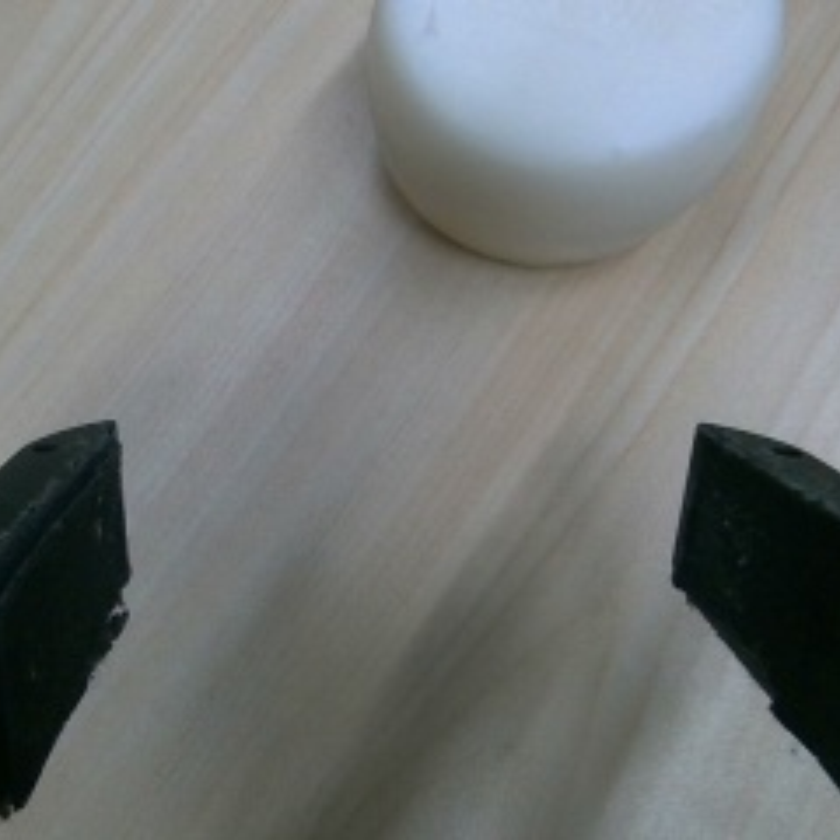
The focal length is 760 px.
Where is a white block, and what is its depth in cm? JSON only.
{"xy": [575, 117], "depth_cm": 11.1}
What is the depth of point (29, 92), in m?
0.17
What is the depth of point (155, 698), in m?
0.13
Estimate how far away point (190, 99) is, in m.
0.16
